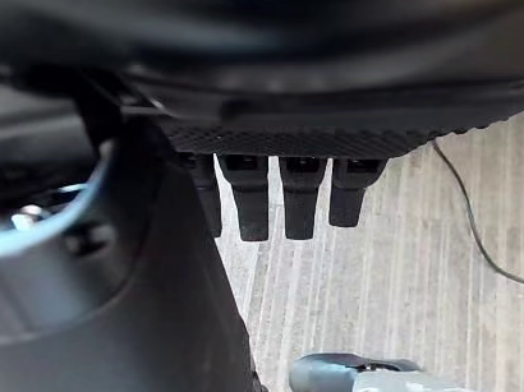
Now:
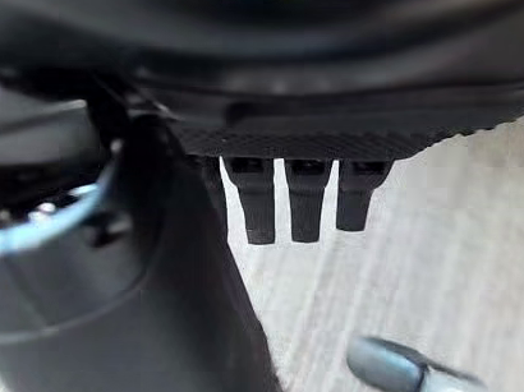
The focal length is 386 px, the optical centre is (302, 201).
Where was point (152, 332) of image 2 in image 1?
on the gripper
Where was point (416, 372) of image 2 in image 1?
[355, 374]
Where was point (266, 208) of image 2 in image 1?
on the gripper
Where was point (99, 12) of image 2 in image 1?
on the gripper
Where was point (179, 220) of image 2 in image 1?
on the gripper
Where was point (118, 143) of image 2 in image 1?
on the gripper
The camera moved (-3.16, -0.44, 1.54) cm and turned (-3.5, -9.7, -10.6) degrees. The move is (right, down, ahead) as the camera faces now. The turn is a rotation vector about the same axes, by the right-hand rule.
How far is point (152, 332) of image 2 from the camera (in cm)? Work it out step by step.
Match in image 1: it moves with the camera, so can't triangulate
Depth by eye ~ 5.8 cm
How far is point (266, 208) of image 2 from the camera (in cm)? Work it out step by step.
Match in image 1: it moves with the camera, so can't triangulate
Depth by eye ~ 15.5 cm
